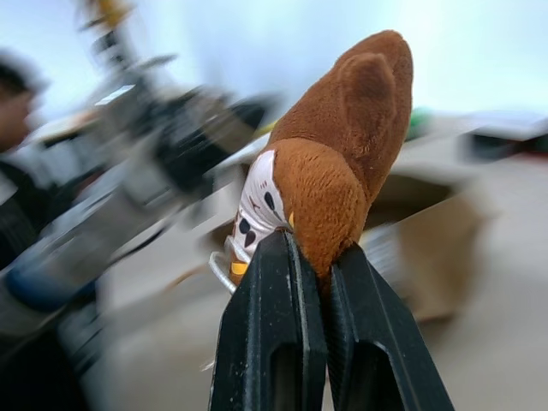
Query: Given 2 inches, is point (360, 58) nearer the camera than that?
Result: no
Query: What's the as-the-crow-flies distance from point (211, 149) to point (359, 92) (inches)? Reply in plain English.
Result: About 6.4 inches apart.
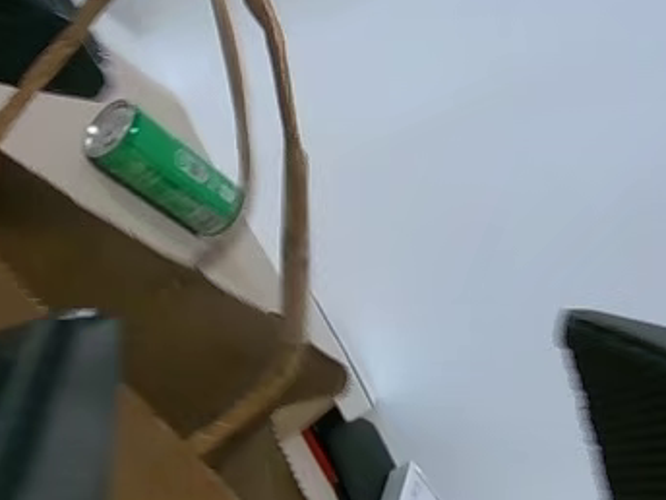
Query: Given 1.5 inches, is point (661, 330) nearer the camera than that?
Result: no
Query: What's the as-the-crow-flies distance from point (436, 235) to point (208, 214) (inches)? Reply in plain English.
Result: About 8.5 inches apart.
